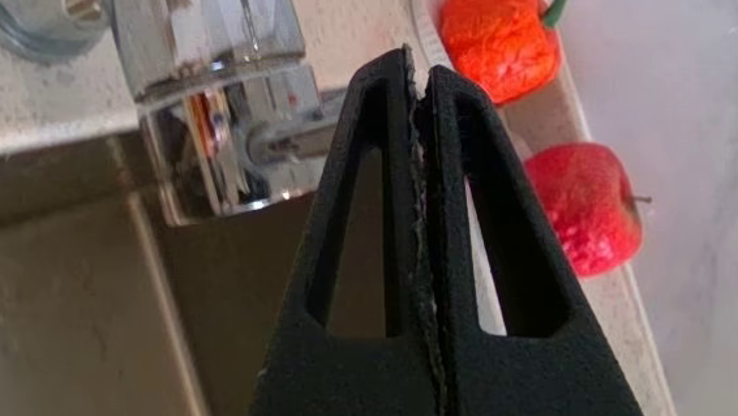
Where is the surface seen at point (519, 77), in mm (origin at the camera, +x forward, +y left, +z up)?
(484, -85, 74)

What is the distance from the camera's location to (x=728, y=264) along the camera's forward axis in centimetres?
53.1

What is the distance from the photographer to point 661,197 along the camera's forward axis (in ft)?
1.770

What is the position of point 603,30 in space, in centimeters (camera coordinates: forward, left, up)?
(53.4, -14.6, 11.1)

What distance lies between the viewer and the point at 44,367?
0.482m

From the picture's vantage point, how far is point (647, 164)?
539mm

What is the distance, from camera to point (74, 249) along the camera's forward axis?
0.514m

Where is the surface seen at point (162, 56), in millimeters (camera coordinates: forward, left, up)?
(207, 51, 37)

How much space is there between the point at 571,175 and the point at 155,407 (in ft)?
0.952

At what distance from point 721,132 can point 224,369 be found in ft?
1.110

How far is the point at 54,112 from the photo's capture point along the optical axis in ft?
0.789

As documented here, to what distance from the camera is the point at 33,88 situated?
23.6cm

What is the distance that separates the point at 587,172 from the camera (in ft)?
1.561

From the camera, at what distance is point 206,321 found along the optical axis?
56.0 cm
